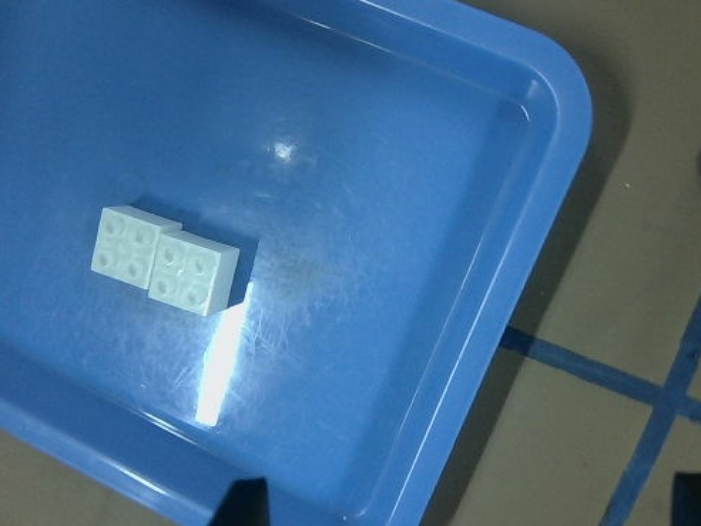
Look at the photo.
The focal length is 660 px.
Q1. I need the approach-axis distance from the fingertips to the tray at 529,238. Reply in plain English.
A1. In the pointing direction, the distance still to close between the jaws and the tray at 529,238 is 11.0 cm.

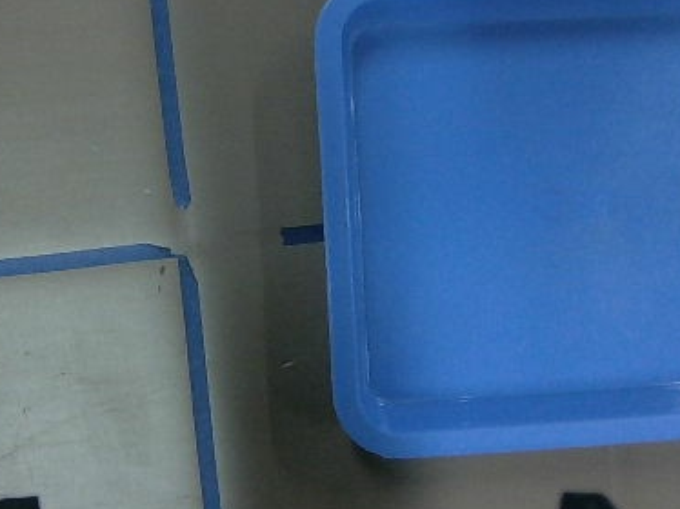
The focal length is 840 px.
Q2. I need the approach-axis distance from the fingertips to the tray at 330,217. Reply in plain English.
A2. In the pointing direction, the distance still to close between the jaws and the tray at 330,217 is 29.9 cm.

